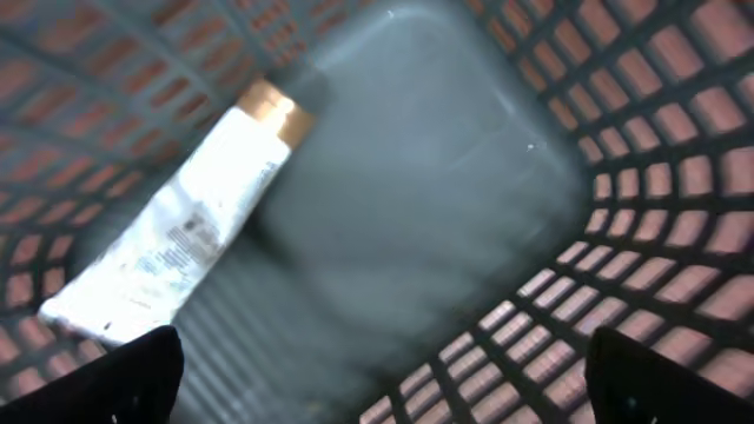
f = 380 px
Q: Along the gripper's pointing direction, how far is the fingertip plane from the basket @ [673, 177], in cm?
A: 12.8 centimetres
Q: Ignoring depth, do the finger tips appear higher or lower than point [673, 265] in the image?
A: Lower
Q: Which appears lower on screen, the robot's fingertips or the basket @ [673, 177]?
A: The robot's fingertips
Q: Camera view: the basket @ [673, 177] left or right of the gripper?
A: Right
